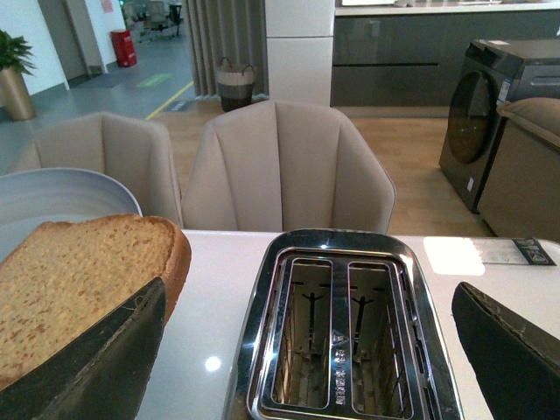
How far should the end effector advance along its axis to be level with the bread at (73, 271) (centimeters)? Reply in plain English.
Counting only the direction the gripper points, the bread at (73, 271) is ahead of the jaw tips by 7 cm.
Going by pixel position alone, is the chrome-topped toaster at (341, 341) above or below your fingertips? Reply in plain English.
In the image, the chrome-topped toaster at (341, 341) is below the fingertips.
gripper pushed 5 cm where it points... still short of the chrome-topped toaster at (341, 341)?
Yes.
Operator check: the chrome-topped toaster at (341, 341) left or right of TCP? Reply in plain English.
For alignment with the chrome-topped toaster at (341, 341), the direction of travel is right.
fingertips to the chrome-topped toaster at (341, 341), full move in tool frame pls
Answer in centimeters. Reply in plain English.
In the gripper's own frame, the offset from the fingertips to the chrome-topped toaster at (341, 341) is 4 cm right, 15 cm down and 10 cm forward.
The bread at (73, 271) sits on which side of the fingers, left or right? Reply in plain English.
In the photo, the bread at (73, 271) is found to the left of the gripper.
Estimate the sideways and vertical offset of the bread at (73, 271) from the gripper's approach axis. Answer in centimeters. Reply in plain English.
To line the gripper up with the bread at (73, 271) in its own frame, it should move 12 cm left and 5 cm down.
